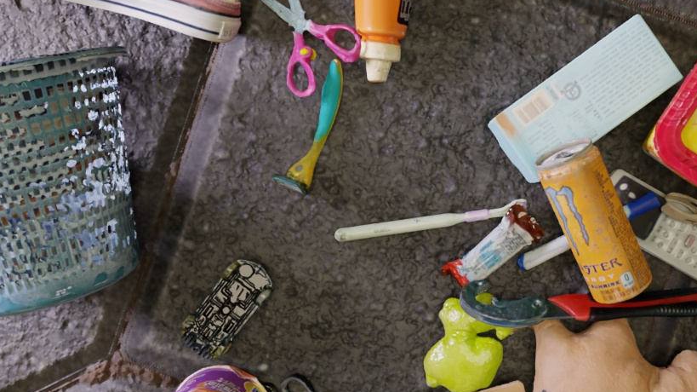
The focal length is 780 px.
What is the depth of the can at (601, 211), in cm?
70.9
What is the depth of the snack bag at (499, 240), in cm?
75.3
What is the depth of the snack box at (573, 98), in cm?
74.7
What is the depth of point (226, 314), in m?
0.736
